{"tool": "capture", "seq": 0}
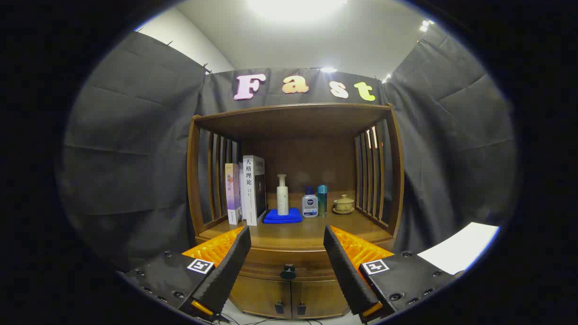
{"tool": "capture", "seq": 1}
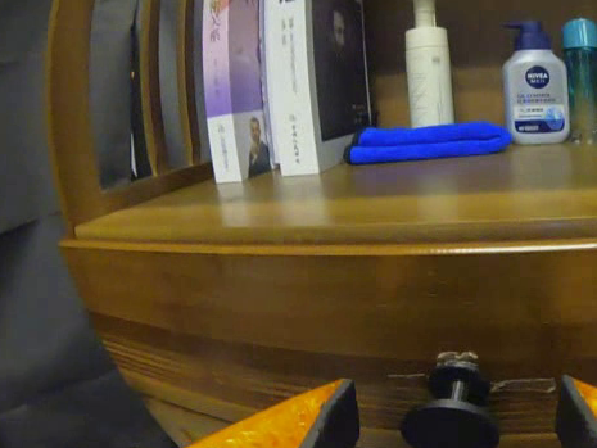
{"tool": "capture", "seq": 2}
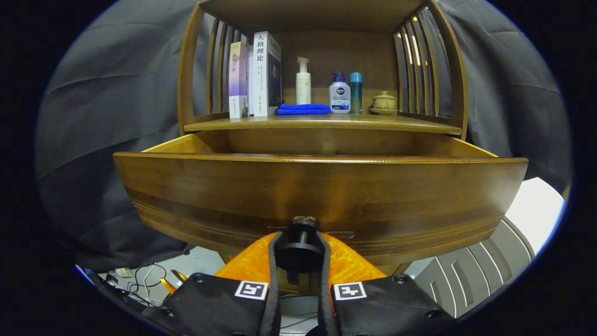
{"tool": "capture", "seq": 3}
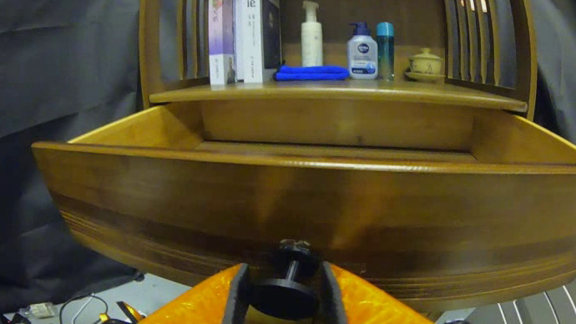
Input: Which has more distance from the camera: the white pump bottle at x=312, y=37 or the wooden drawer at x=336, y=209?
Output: white pump bottle
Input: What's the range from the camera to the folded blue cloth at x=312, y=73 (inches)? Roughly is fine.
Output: 19
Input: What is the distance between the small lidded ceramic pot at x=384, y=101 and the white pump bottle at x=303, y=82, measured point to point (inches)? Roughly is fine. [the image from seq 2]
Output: 10
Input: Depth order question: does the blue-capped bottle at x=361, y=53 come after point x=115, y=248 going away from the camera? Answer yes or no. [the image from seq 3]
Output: yes
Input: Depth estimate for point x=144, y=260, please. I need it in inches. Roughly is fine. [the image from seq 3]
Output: 8
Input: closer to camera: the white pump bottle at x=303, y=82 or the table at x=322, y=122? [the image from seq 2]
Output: table
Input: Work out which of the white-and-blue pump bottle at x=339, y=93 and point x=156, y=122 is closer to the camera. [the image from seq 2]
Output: white-and-blue pump bottle at x=339, y=93
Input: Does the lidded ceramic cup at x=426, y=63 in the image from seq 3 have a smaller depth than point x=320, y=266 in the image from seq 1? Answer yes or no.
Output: no
